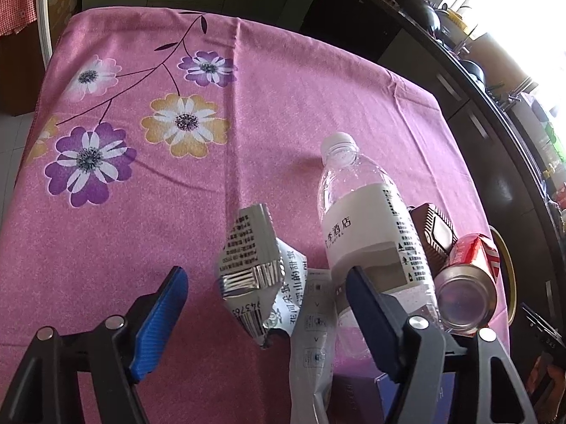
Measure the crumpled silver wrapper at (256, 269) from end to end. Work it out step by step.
Real size: about 4.6 cm
Endpoints: (229, 233), (296, 322)
Size in the image = sqrt((296 - 229)^2 + (322 - 233)^2) = 111 px
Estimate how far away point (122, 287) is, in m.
0.130
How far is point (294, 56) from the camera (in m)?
0.299
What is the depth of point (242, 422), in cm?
11.4
